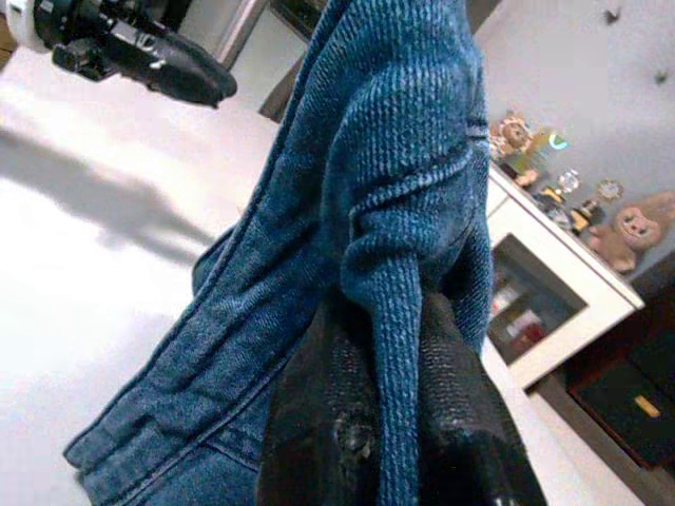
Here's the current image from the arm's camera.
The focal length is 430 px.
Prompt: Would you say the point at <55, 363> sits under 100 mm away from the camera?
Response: No.

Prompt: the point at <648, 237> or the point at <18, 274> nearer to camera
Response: Pretty sure it's the point at <18, 274>.

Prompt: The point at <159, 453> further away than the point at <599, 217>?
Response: No.

